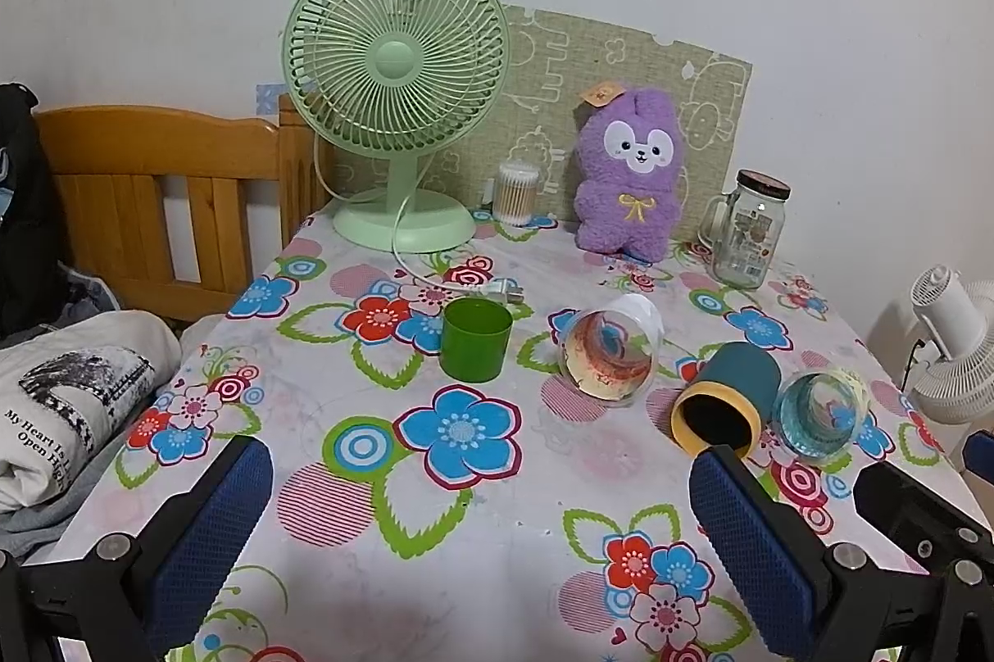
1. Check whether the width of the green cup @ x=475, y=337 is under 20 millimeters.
no
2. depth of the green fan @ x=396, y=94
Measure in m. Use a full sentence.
From where the picture was taken, the green fan @ x=396, y=94 is about 0.44 meters away.
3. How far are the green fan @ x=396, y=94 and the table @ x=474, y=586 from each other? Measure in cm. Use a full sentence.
From the green fan @ x=396, y=94 to the table @ x=474, y=586 it is 40 centimeters.
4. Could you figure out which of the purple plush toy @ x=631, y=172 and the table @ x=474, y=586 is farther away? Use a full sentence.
For the purple plush toy @ x=631, y=172 versus the table @ x=474, y=586, the deeper object is the purple plush toy.
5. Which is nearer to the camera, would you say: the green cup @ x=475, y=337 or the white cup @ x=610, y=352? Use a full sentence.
Between the green cup @ x=475, y=337 and the white cup @ x=610, y=352, the lens is nearest to the green cup.
